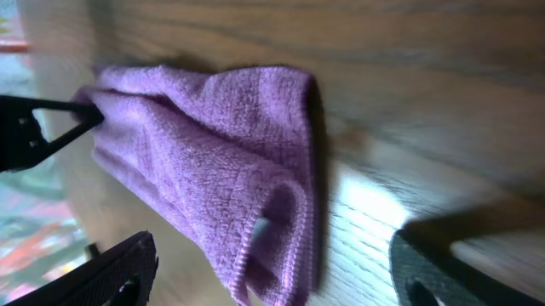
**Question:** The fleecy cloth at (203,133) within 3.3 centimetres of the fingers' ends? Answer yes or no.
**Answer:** no

